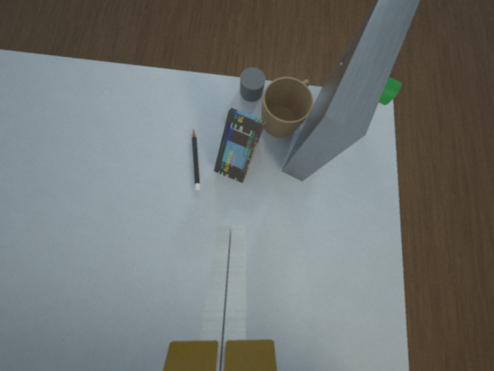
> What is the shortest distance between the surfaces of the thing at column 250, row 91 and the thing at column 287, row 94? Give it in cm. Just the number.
2.2
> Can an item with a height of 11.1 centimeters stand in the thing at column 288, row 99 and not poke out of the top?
no
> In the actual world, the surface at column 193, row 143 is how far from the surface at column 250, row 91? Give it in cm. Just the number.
14.9
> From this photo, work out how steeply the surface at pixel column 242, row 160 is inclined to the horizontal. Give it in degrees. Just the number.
51
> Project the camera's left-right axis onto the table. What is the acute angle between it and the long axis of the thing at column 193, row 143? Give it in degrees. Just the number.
84
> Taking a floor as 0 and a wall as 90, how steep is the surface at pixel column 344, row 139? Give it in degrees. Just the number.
90
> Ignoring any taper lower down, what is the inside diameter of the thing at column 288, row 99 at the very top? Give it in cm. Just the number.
8.1
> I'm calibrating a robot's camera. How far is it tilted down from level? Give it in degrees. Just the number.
78
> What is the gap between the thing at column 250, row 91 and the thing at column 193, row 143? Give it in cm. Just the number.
12.2
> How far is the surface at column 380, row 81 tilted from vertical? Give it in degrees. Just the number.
90
